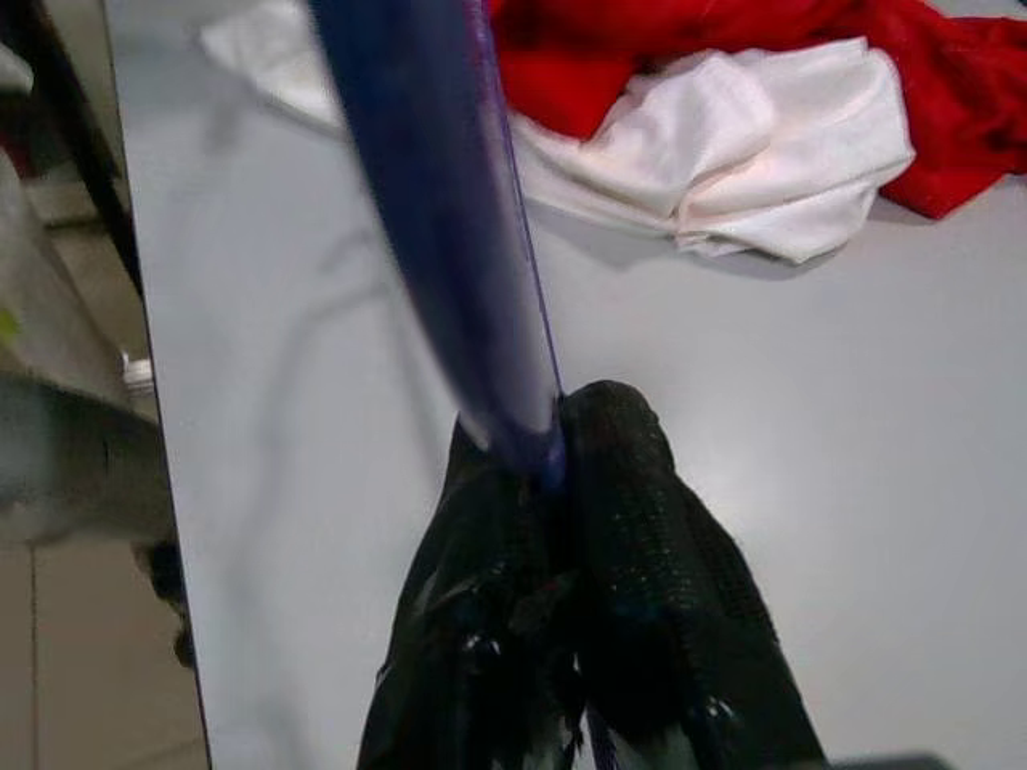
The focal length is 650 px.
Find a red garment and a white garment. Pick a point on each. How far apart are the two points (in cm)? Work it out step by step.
Red garment: at (568, 52), depth: about 30.2 cm
White garment: at (761, 151), depth: about 29.0 cm
Gap in the image plane: about 10.0 cm
Depth gap = 30.2 - 29.0 = 1.2 cm
Straight-line distance = sqrt(gap in the image plane^2 + depth gap^2) = sqrt(10.0^2 + 1.2^2) = 10.1 cm
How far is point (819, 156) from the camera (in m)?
0.29
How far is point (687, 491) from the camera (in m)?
0.07
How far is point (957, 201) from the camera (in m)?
0.37
